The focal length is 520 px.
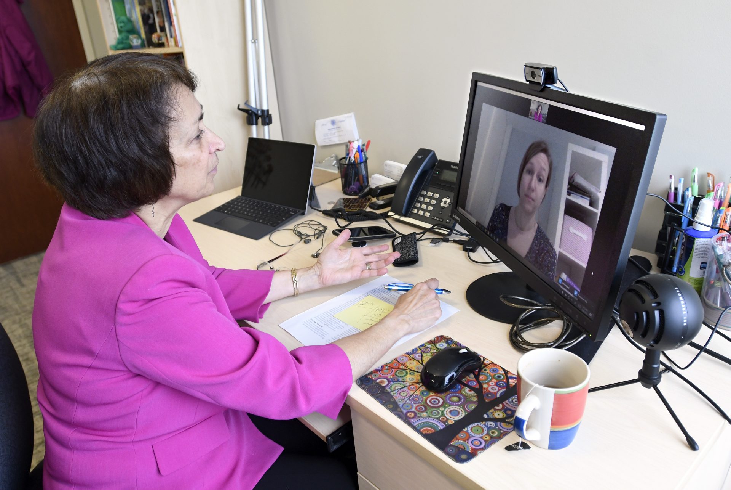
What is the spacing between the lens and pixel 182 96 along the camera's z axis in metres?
0.87

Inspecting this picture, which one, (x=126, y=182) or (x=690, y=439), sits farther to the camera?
(x=126, y=182)

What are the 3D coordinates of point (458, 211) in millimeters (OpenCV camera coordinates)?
(223, -80, 1229)

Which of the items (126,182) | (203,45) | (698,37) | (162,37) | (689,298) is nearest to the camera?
(689,298)

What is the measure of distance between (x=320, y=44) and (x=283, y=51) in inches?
9.1

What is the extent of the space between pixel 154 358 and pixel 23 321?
231cm

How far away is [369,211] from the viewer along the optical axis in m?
1.59

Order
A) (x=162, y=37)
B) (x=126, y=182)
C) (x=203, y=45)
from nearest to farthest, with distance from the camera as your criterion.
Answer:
(x=126, y=182) < (x=203, y=45) < (x=162, y=37)

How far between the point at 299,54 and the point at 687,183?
1439 millimetres

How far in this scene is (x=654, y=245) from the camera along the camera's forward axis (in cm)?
123

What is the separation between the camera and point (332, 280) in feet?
3.91

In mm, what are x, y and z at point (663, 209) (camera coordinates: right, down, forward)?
(681, -80, 1179)

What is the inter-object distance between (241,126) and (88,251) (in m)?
1.41

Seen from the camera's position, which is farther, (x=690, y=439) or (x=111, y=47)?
(x=111, y=47)

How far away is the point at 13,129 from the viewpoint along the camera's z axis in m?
2.97

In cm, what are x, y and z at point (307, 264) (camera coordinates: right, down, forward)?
(-15, 5, 132)

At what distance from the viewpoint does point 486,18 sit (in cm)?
137

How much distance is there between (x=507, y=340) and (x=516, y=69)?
2.49 ft

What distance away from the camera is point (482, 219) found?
1114mm

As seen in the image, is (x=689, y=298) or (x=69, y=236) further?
(x=69, y=236)

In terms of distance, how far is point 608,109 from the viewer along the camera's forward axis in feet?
2.34

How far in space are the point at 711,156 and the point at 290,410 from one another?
988 mm

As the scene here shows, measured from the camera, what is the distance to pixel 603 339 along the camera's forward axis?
886 mm
